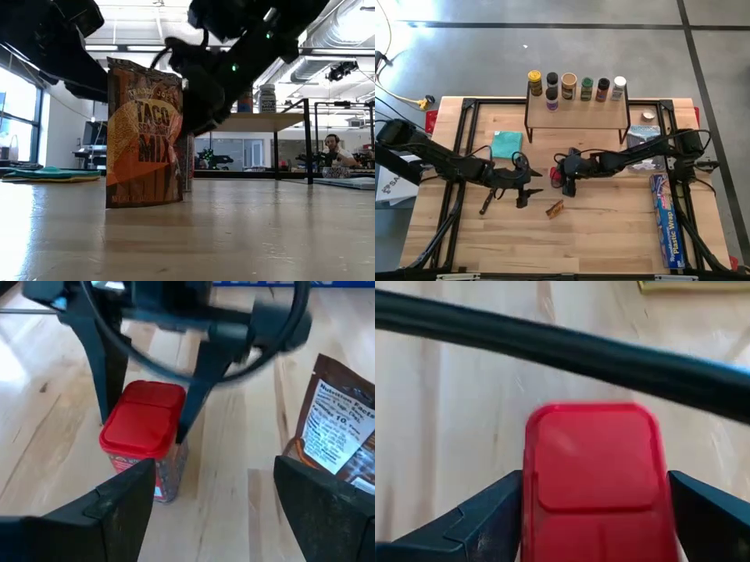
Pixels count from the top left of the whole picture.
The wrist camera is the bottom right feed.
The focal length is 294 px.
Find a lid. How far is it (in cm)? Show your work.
Location: (538, 495)
Edge pixels: (522, 497), (671, 497)
Span in pixels = 671 − 522 = 149 px
True span ≈ 4.7 cm
Depth = focal length × true span / span in pixels = 294 × 4.7 / 149 = 9.3 cm
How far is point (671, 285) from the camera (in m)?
0.24
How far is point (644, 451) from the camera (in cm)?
9.7
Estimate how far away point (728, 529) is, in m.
0.07
